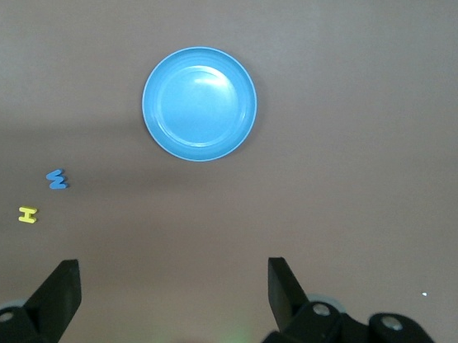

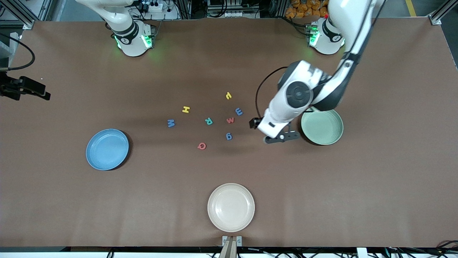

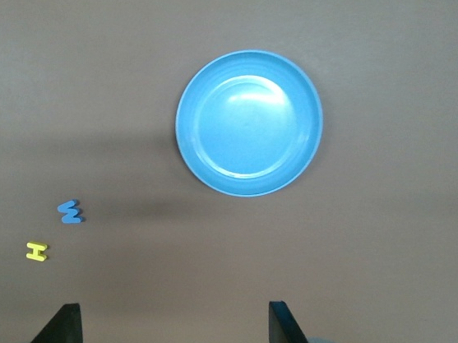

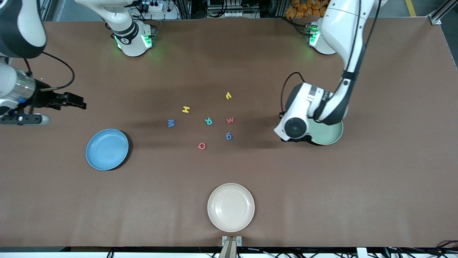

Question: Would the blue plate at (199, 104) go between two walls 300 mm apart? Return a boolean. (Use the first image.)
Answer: true

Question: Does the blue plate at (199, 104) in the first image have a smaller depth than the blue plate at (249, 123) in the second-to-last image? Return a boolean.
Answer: false

